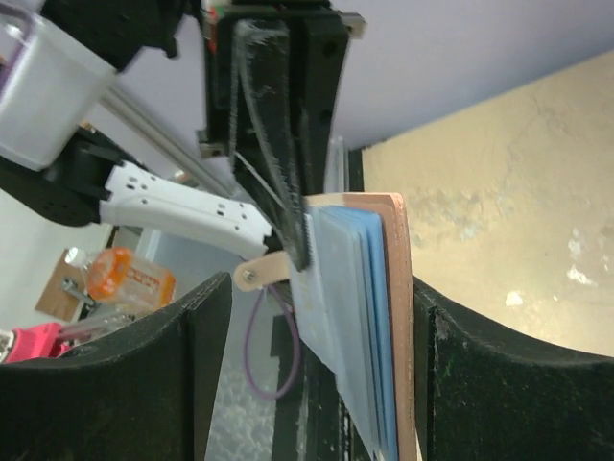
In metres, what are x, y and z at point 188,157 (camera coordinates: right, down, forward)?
(-0.255, -0.158, 0.766)

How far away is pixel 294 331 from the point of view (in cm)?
55.0

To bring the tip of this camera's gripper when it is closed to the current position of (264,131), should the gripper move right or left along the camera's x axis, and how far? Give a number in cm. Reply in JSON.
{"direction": "left", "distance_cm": 2.3}

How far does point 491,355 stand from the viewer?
0.216 feet

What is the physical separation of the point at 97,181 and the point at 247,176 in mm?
255

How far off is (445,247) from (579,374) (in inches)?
19.49

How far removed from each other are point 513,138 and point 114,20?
51.7cm

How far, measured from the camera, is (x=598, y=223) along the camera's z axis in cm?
42.8

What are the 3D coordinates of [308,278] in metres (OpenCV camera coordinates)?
(-0.003, 0.024, 0.212)

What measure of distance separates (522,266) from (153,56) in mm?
629

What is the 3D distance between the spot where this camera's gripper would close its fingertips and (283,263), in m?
0.127

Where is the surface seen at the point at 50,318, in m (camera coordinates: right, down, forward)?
(-1.745, 0.548, 2.468)

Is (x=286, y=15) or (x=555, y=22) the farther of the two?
(x=555, y=22)

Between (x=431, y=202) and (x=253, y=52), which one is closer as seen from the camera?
(x=253, y=52)

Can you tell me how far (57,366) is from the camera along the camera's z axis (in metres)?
0.054

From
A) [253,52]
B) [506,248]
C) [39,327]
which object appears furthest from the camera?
[39,327]

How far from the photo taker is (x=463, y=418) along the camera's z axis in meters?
0.077

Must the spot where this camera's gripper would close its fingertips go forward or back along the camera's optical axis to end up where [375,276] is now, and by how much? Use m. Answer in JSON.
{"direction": "back", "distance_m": 0.028}

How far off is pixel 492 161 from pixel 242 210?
1.195 ft

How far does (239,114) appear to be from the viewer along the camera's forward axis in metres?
0.197

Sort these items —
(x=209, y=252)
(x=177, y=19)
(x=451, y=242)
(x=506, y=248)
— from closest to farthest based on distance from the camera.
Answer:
(x=177, y=19) → (x=506, y=248) → (x=451, y=242) → (x=209, y=252)

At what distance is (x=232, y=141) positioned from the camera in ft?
0.713

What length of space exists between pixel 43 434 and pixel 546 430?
7.1cm

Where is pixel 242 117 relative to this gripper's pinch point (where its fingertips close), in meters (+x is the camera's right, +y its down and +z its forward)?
(-0.036, -0.078, 0.049)

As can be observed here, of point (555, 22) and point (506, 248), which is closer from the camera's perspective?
point (506, 248)

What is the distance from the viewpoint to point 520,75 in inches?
23.24

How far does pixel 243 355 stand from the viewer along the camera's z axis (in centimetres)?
60.2
